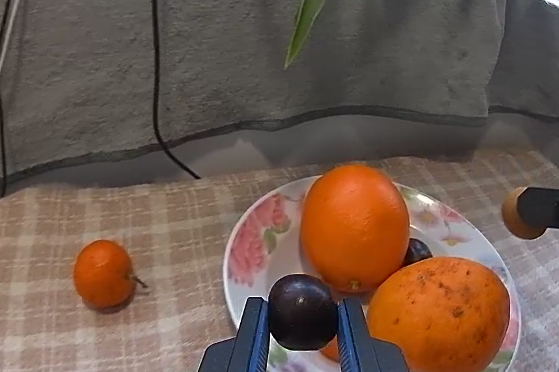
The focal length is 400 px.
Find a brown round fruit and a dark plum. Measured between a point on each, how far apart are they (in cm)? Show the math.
Brown round fruit: pixel (513, 215), depth ~ 18.0 cm
Dark plum: pixel (302, 311), depth ~ 11.3 cm
Difference across the image ~ 10.8 cm
Depth difference = 18.0 - 11.3 = 6.7 cm
Straight-line distance = sqrt(difference across the image**2 + depth difference**2) = sqrt(10.8**2 + 6.7**2) = 12.7 cm
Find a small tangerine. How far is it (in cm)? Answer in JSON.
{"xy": [104, 274], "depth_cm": 19.1}
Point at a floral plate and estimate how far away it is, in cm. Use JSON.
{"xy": [247, 255], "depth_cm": 22.1}
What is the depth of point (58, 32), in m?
0.212
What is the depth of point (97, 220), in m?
0.255
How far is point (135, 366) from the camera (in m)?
0.186
